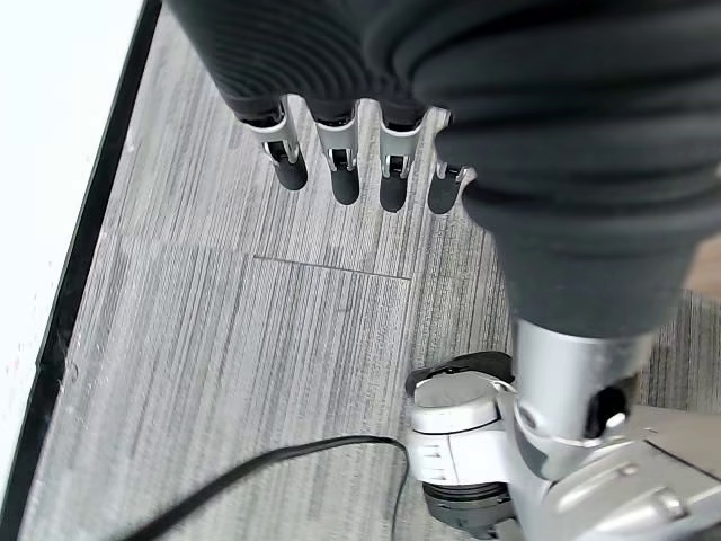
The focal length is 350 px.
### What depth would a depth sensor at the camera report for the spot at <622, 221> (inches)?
1.9 inches

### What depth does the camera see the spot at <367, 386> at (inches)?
22.7 inches

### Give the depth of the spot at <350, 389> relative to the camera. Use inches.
22.7 inches

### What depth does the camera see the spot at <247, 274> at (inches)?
24.7 inches

